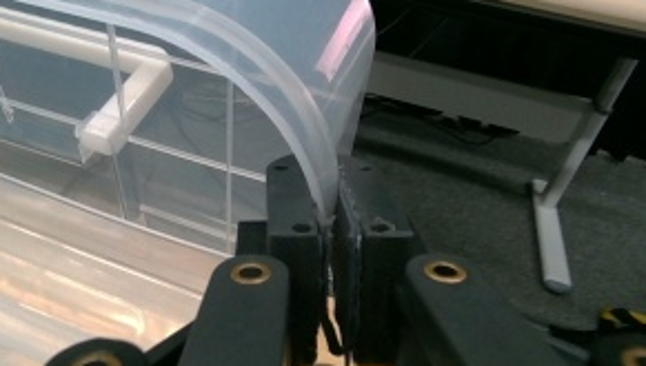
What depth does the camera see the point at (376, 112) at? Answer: It's 2.04 meters away.
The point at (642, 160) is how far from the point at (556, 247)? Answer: It comes to 0.82 meters.
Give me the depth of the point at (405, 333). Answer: I'd say 0.08 meters.
